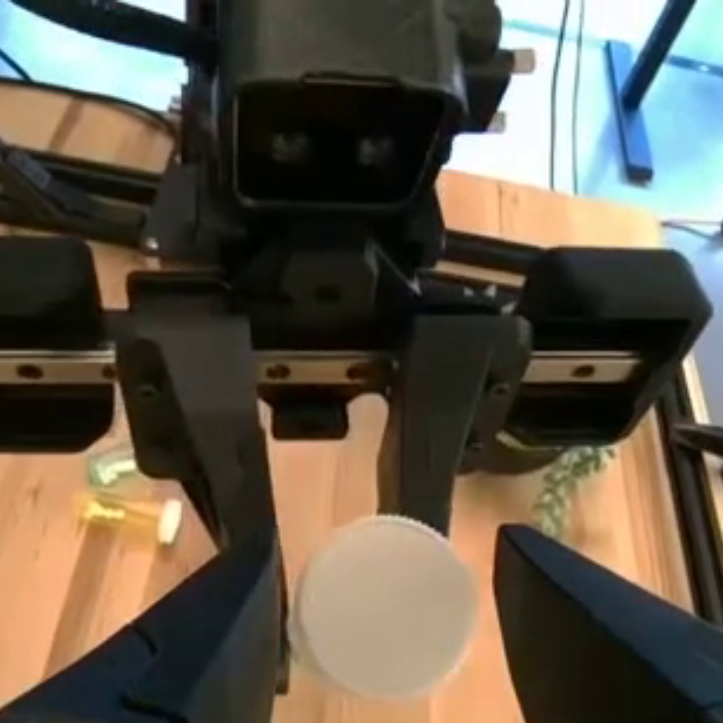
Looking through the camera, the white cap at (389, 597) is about 11.0 cm away.
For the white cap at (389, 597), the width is 2.6 cm.
